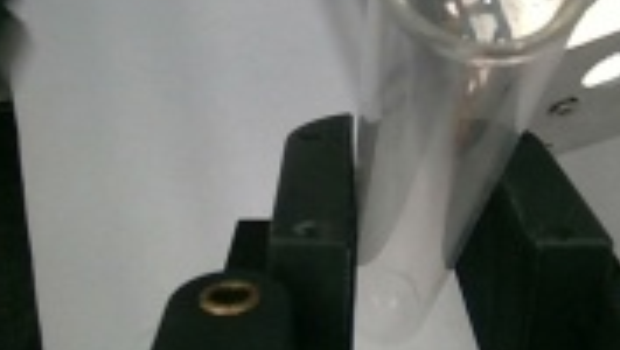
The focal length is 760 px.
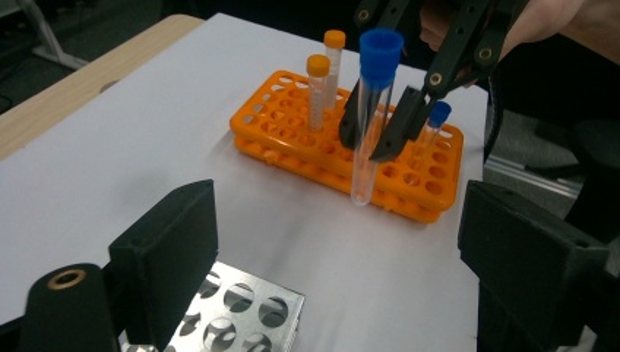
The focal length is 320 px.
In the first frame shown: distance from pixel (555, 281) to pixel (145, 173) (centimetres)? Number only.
19.2
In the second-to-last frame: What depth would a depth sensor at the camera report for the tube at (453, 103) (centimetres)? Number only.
6.3
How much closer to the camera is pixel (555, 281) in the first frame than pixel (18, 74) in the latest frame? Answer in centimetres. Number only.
137.7
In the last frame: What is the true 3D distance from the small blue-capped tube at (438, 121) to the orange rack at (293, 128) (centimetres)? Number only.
14.7
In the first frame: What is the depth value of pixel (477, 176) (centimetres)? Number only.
7.6
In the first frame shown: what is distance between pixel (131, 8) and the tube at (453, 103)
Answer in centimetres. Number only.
22.8
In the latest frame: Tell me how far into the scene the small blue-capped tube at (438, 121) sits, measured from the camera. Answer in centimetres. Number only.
26.4
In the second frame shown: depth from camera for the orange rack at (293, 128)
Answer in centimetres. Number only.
34.2
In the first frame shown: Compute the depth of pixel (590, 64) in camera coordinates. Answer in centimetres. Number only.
18.2
